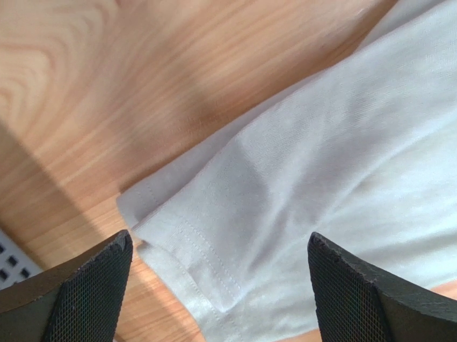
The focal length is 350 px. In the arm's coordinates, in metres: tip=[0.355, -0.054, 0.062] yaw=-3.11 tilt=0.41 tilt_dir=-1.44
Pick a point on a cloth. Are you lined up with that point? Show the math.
Cloth: pixel (395, 157)
Where the gripper would land: (223, 190)
Gap right in the picture ≈ 0.093 m
Gap up in the picture ≈ 0.019 m
Picture right, in the arm's axes = (cos(yaw), sin(yaw)) = (cos(-3.11), sin(-3.11)) = (-1.000, -0.032)
Picture up, in the arm's axes = (-sin(yaw), cos(yaw)) = (0.032, -1.000)
Move = gap right × picture right + gap up × picture up = 0.093 × (-1.000, -0.032) + 0.019 × (0.032, -1.000) = (-0.092, -0.022) m
Goal = tip + move = (0.355, -0.054) + (-0.092, -0.022) = (0.263, -0.076) m
Distance to move = √((-0.092)² + (-0.022)²) = 0.095 m
Lined up (within 0.02 m)? 0.095 ≥ 0.02, so no
